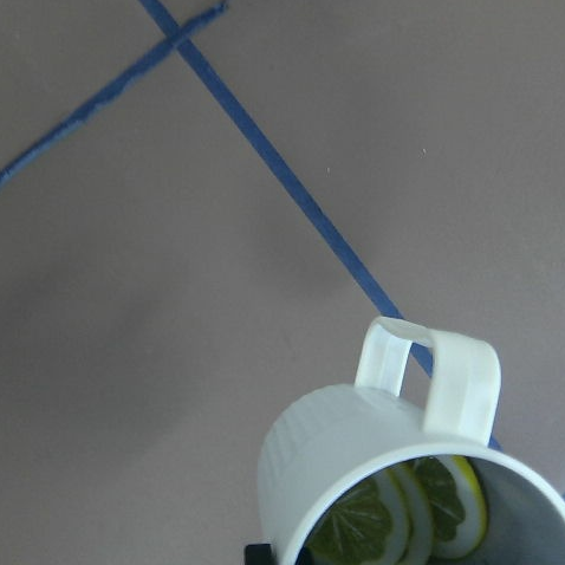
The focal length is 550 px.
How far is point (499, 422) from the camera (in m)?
0.36
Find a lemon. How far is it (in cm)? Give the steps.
Pixel: (447, 476)
Edge pixels: (433, 509), (483, 498)
Apparent size = √((483 − 433)² + (509 − 498)²) = 51 px
Actual size ≈ 1.4 cm
Distance from the camera = focal length × actual size / apparent size = 550 × 1.4 / 51 = 15.1 cm
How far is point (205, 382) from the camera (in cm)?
35.0
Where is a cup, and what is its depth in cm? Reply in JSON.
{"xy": [345, 432], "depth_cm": 15.3}
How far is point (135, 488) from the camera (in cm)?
35.6
